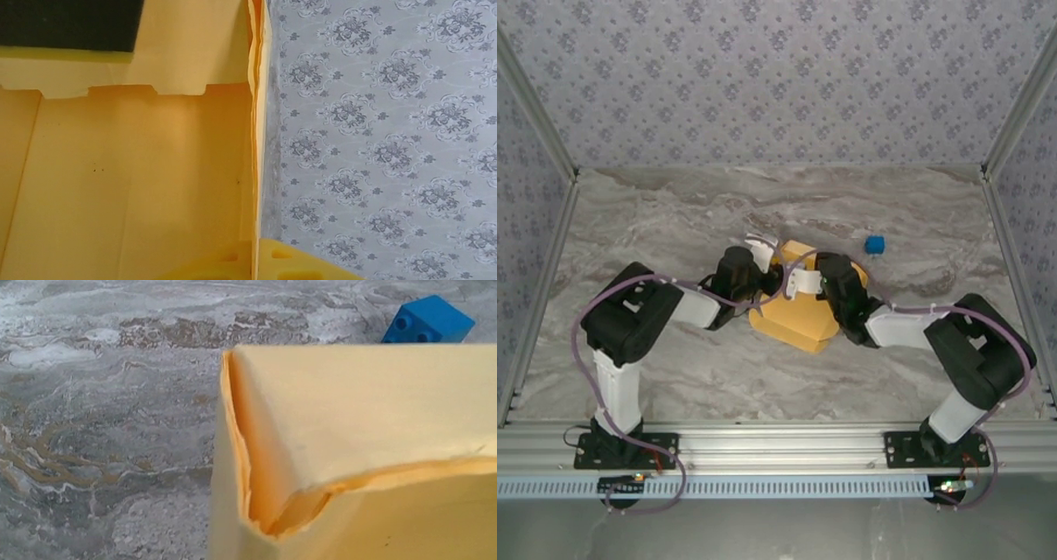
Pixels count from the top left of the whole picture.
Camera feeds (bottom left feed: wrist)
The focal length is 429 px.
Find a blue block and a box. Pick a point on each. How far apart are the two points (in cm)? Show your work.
Blue block: pixel (429, 320), depth ≈ 24.5 cm
Box: pixel (391, 422), depth ≈ 6.2 cm
Offset in the image plane ≈ 11.4 cm
Depth offset = 24.5 - 6.2 = 18.3 cm
Straight-line distance = sqrt(offset in the image plane^2 + depth offset^2) = sqrt(11.4^2 + 18.3^2) = 21.6 cm
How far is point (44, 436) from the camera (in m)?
0.176
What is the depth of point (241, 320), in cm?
26.1
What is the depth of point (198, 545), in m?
0.160
